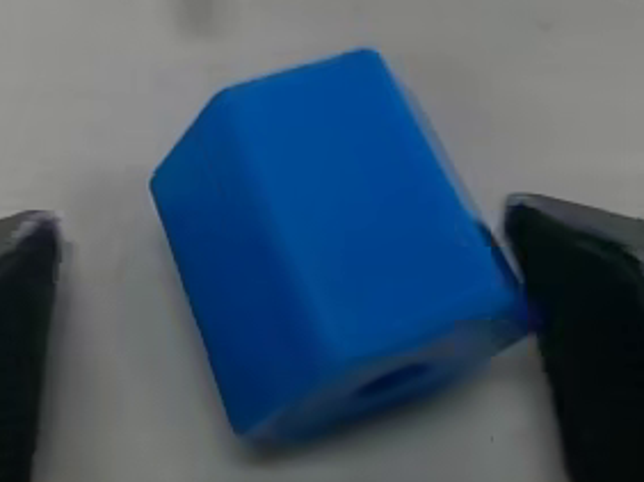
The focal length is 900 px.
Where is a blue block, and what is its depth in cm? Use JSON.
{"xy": [348, 282], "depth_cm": 8.0}
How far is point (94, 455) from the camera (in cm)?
9.4
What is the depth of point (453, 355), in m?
0.09
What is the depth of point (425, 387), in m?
0.09
